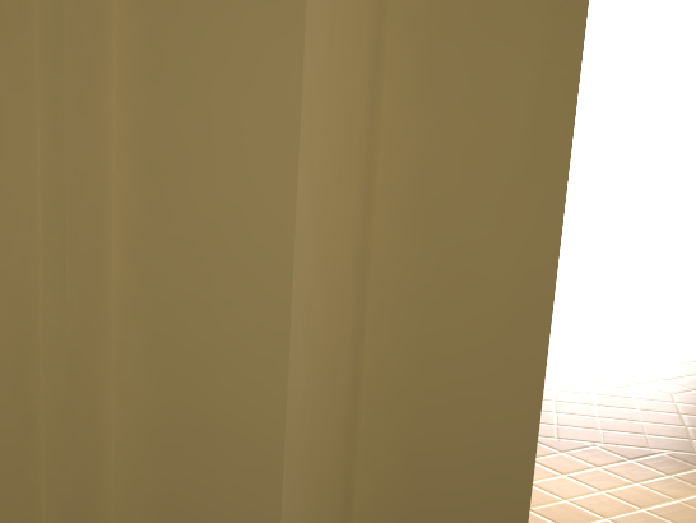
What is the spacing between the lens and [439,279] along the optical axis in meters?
2.78

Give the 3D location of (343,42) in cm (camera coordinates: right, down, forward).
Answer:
(-1, -39, 209)

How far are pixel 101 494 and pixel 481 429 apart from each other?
4.03ft

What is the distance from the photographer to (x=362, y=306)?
2695 millimetres

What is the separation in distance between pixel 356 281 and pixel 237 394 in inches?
29.4

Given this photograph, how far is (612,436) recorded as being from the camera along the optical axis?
7484 mm

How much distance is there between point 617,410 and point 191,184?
22.3 feet

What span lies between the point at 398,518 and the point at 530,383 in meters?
0.50

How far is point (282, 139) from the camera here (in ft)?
5.80

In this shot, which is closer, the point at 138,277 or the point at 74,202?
the point at 74,202

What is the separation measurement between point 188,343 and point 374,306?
1020mm

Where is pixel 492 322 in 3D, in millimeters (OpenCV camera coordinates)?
(356, 151, 2770)

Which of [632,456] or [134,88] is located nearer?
[134,88]

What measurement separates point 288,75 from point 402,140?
3.31ft

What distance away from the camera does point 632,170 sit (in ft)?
102

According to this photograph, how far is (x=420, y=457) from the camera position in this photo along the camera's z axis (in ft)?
9.36

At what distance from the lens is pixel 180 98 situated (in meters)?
1.78

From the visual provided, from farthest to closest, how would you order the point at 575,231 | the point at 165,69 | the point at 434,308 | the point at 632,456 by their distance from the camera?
the point at 575,231, the point at 632,456, the point at 434,308, the point at 165,69

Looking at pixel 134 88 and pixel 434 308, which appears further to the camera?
pixel 434 308

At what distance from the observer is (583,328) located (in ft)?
35.4

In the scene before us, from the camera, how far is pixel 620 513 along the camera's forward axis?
6.12 meters

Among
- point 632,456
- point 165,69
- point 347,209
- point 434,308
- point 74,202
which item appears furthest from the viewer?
point 632,456

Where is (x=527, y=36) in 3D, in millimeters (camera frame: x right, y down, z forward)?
(408, -509, 2657)
